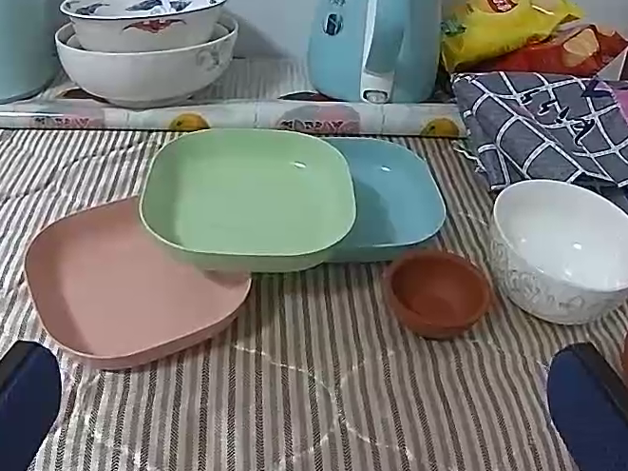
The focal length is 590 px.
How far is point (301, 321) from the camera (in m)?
0.383
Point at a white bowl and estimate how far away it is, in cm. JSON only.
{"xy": [567, 249], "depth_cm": 42.2}
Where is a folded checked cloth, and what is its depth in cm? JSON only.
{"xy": [586, 127], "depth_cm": 54.1}
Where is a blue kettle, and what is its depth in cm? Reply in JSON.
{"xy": [377, 5], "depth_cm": 50.8}
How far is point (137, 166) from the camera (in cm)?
51.4
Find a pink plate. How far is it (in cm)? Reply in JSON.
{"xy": [125, 287], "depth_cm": 38.6}
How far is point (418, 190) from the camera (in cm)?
47.8
